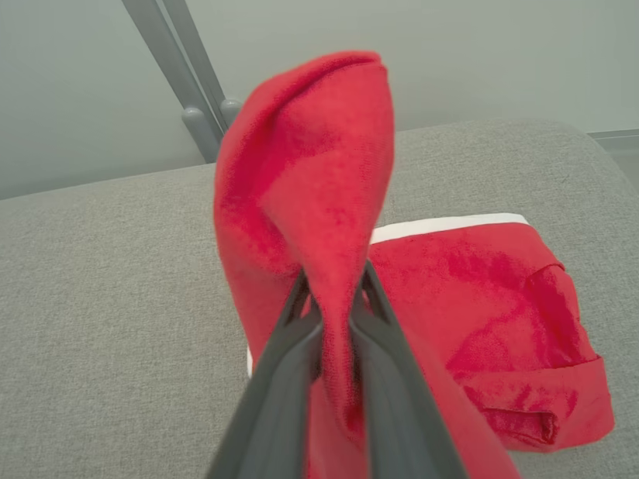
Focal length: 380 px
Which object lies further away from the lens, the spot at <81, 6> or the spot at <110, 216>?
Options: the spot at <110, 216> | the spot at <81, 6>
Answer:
the spot at <81, 6>
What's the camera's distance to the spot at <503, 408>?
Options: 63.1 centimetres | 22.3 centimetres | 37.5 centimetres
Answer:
22.3 centimetres
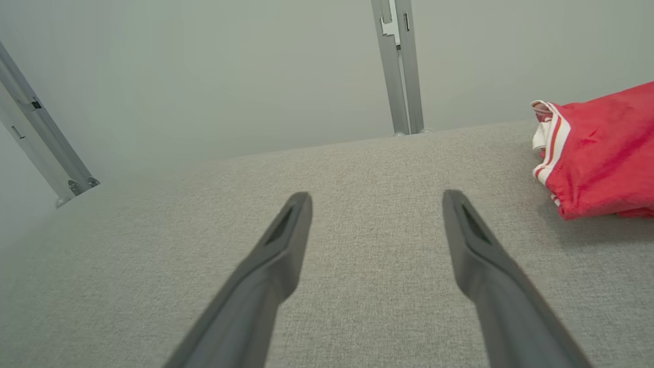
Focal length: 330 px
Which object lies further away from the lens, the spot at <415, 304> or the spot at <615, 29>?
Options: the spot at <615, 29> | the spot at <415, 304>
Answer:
the spot at <615, 29>
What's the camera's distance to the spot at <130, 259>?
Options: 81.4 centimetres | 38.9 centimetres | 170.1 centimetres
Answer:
38.9 centimetres
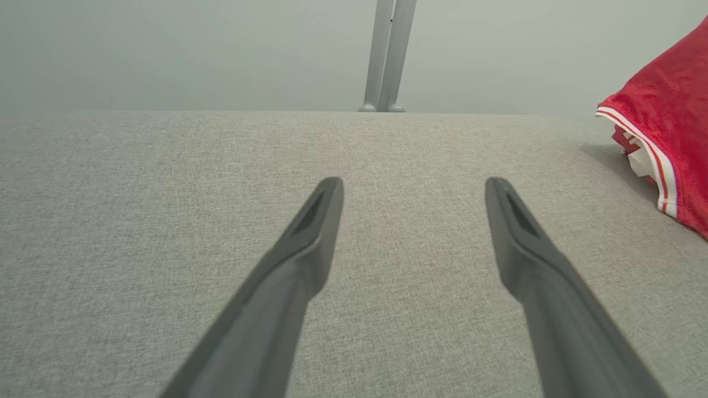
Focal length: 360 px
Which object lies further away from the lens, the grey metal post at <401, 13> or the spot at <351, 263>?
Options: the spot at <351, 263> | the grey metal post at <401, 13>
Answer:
the grey metal post at <401, 13>
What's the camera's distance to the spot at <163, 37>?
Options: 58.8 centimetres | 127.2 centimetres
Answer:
58.8 centimetres
